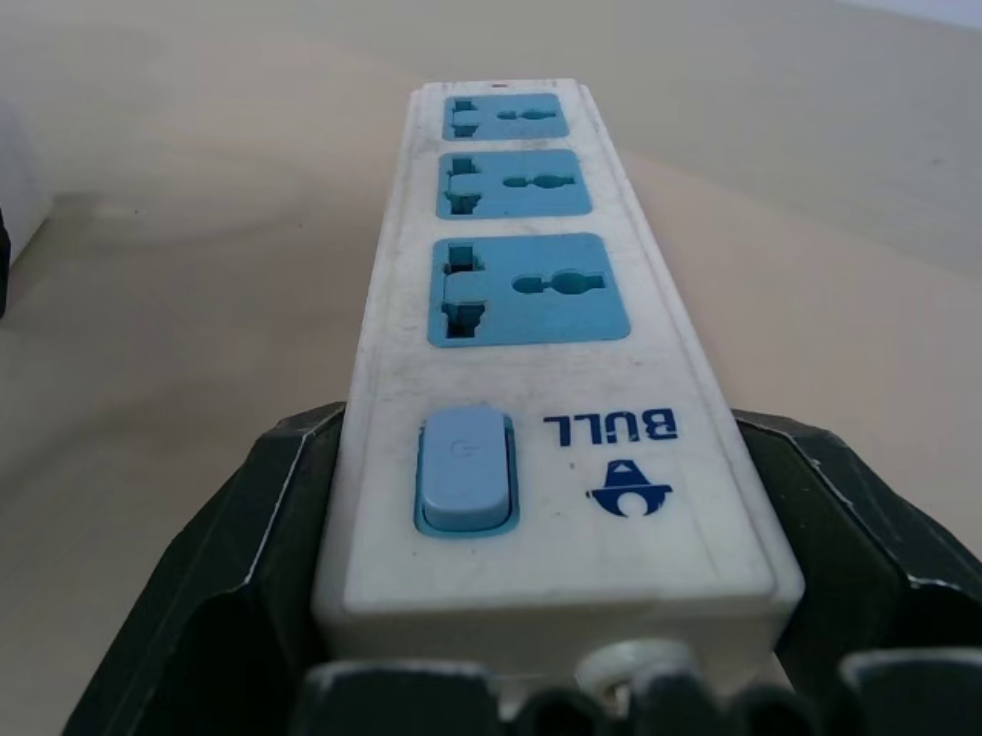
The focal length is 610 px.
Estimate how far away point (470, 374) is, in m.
0.087
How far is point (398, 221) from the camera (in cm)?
12.5
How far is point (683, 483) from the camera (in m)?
0.072
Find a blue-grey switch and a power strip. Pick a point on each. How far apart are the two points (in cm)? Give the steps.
Blue-grey switch: at (465, 497), depth ≈ 6.8 cm
Power strip: at (550, 512), depth ≈ 7.1 cm
Offset in the image plane ≈ 1.0 cm
Depth offset = 7.1 - 6.8 = 0.3 cm
Distance = √(offset in the image plane² + depth offset²) = √(1.0² + 0.3²) = 1.0 cm
